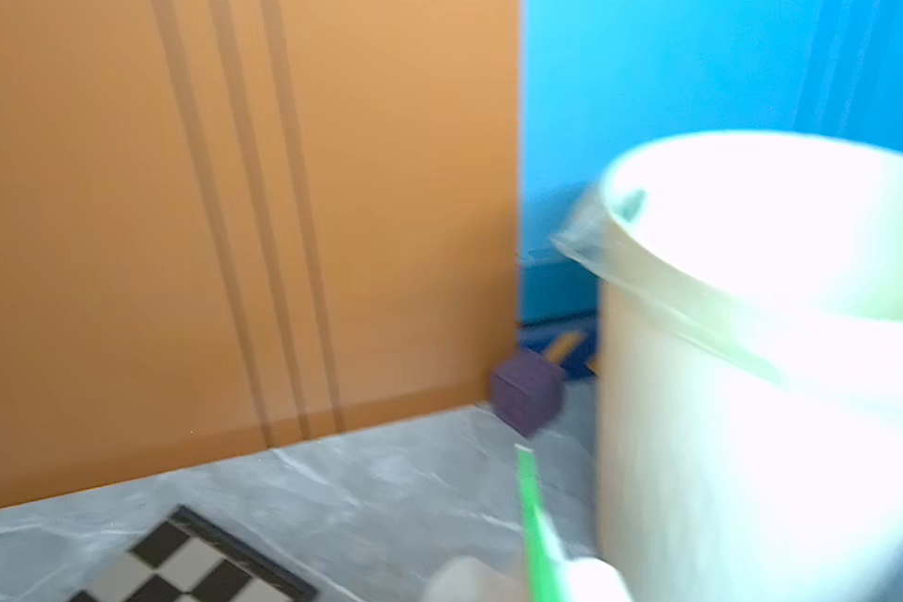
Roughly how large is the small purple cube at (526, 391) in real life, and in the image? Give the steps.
Real size ~ 7.7 cm
Edge pixels: (505, 421), (549, 360)
Apparent size = sqrt((549 - 505)**2 + (421 - 360)**2) = 75 px
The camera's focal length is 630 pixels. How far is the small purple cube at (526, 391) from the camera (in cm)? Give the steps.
Depth = focal length * real size / apparent size = 630 * 7.7 / 75 = 64.7 cm
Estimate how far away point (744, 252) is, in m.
0.546
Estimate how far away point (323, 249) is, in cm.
57.2
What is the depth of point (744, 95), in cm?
64.2
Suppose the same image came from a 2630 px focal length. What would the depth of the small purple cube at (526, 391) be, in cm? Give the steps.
Depth = focal length * real size / apparent size = 2630 * 7.7 / 75 = 270.0 cm
